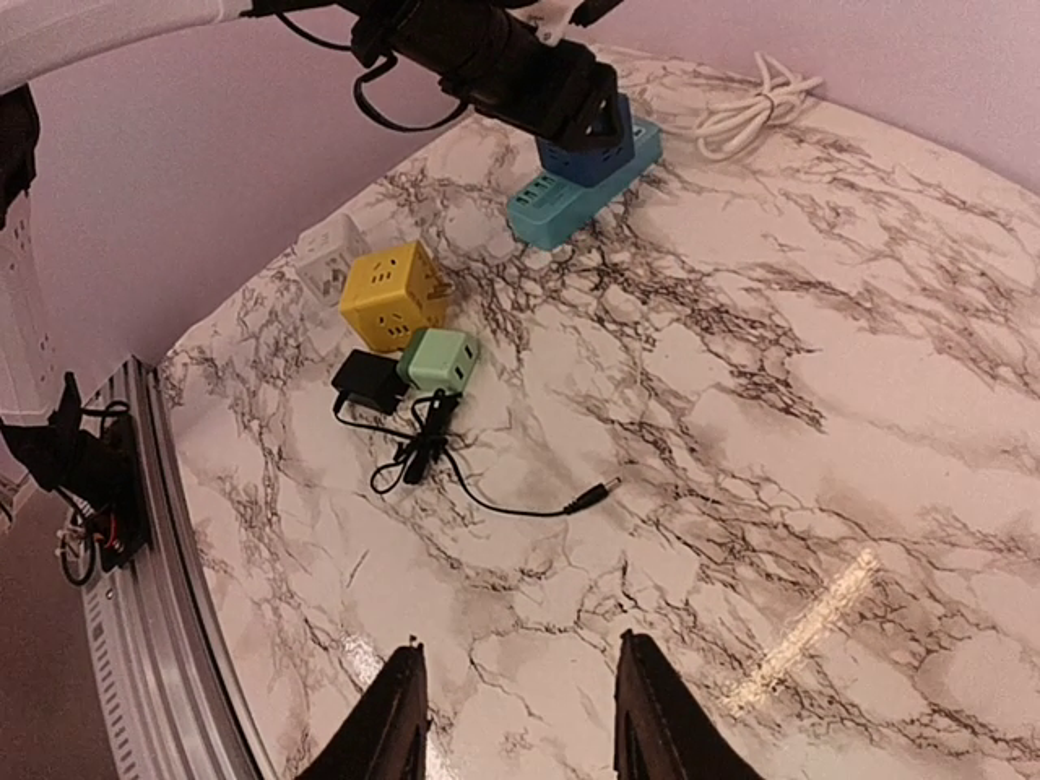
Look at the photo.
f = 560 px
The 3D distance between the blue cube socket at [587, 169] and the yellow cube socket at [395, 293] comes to 17.6 centimetres.
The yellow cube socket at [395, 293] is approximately 8.0 centimetres in width.
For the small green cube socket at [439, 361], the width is 5.0 centimetres.
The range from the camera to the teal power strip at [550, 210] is 42.5 centimetres.
